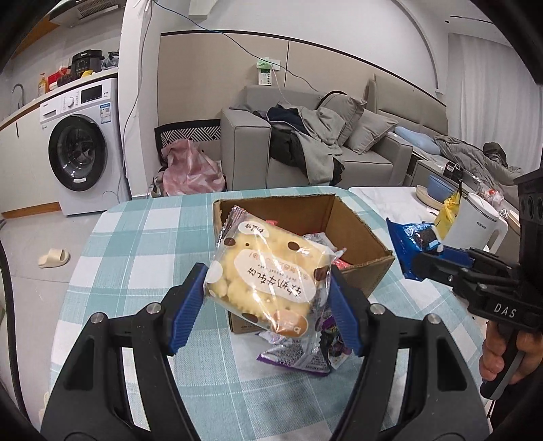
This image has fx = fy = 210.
Operator: How far does the camera sit from point x=241, y=234 (mm)?
Robot: about 133 millimetres
Operator: Find which of point x=135, y=264 and point x=429, y=114 lies farther from the camera.
Robot: point x=429, y=114
Operator: Say which is nearer to the lens: point x=346, y=77 or point x=113, y=172.
Robot: point x=113, y=172
Operator: Camera-to-point x=138, y=354 range (mm)?
Robot: about 46 millimetres
